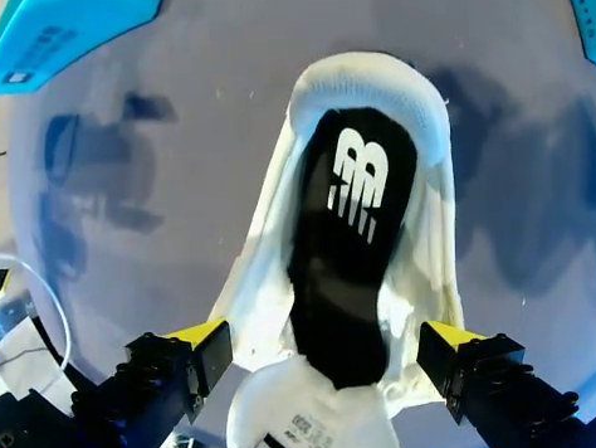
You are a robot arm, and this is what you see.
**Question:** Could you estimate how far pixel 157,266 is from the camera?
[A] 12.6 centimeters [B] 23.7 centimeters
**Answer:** B

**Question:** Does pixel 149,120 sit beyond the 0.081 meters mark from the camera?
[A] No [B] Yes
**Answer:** B

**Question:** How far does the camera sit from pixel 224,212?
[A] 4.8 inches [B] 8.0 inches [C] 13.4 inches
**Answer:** B

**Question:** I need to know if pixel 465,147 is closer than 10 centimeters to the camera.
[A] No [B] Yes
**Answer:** A

